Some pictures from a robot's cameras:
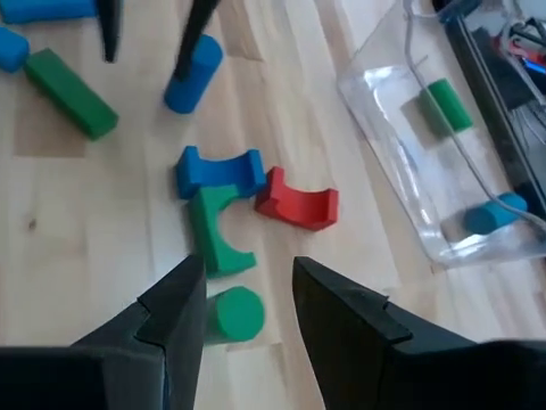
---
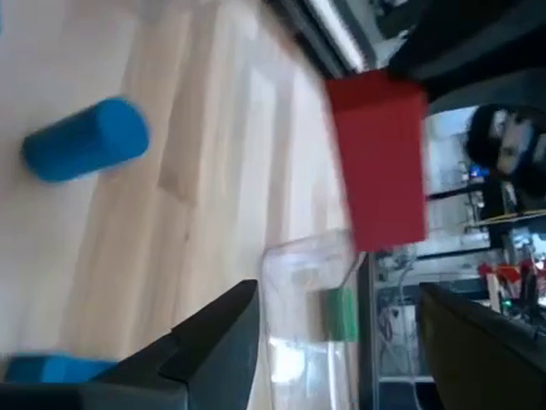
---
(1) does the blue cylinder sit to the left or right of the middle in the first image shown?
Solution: right
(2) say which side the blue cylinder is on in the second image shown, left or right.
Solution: left
